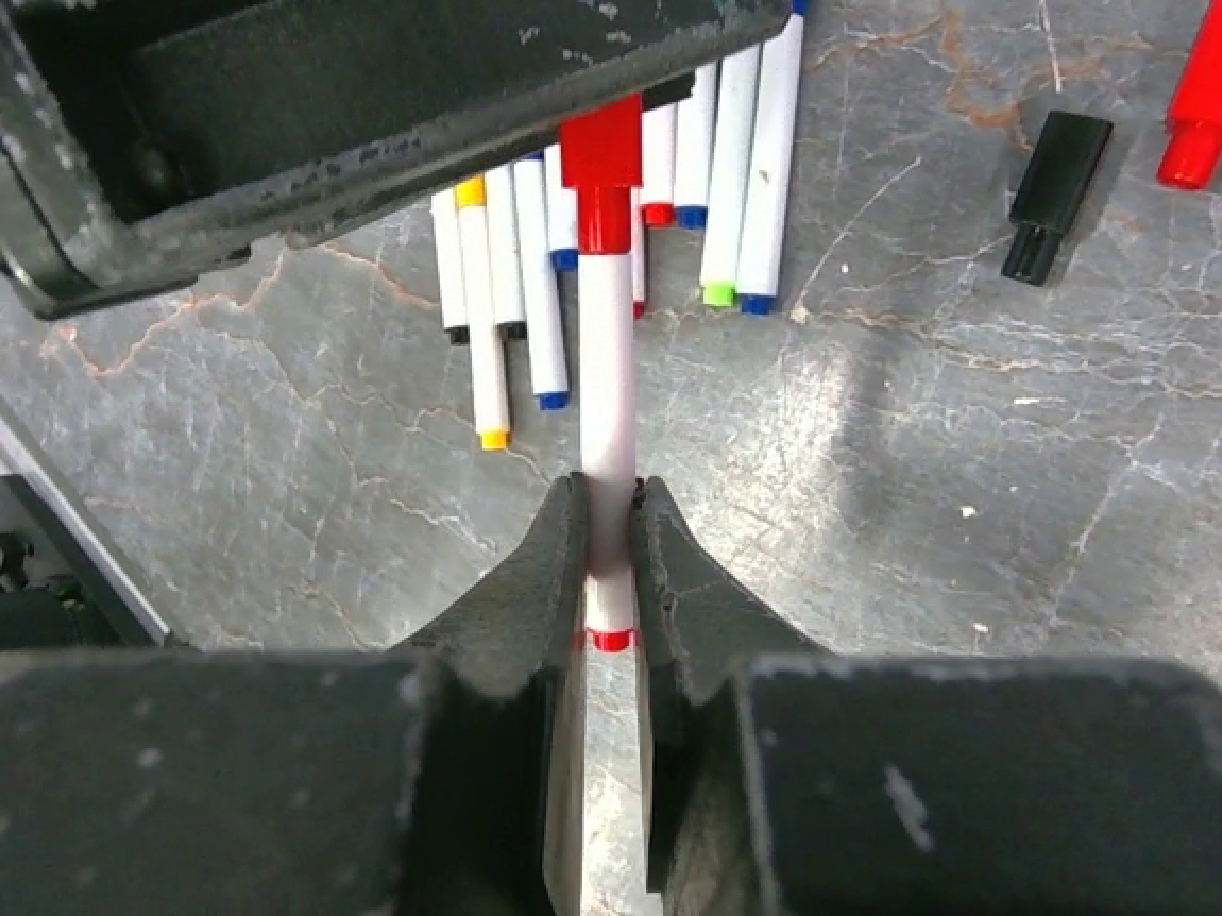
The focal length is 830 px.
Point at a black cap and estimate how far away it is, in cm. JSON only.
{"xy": [1063, 162], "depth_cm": 16.3}
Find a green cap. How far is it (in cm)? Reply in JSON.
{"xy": [719, 296], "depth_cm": 20.7}
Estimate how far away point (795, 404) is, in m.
0.205
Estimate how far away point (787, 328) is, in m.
0.206
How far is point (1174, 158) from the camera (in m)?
0.156
